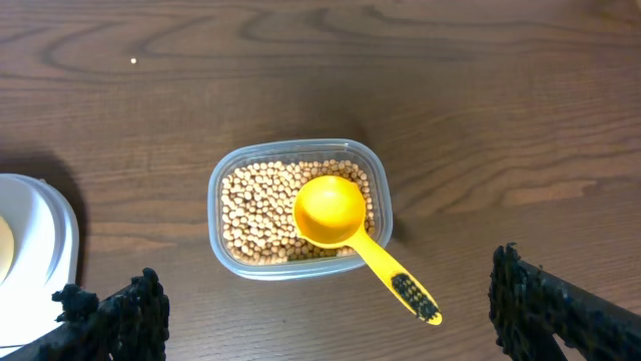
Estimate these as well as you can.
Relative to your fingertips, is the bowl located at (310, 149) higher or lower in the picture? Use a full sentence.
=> The bowl located at (310, 149) is higher in the picture.
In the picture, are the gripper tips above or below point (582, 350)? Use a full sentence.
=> The gripper tips appear above point (582, 350) in the picture.
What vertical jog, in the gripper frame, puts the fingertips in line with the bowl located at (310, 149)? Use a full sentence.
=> For the arm to point straight at the bowl located at (310, 149), its up/down shift in the gripper's frame is 3 centimetres down.
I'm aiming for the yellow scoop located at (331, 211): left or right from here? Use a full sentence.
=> Compared with the jaws, the yellow scoop located at (331, 211) is off to the right.
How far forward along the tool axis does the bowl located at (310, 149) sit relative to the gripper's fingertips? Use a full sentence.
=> Projected onto the approach axis, the distance from the fingertips to the bowl located at (310, 149) comes to 22 centimetres.
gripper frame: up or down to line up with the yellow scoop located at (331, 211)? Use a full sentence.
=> To aim directly at the yellow scoop located at (331, 211), the end effector must shift, in its own frame, down.
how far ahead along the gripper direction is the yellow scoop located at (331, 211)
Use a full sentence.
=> Only counting the approach direction, the yellow scoop located at (331, 211) is forward of the fingertip plane by 18 centimetres.
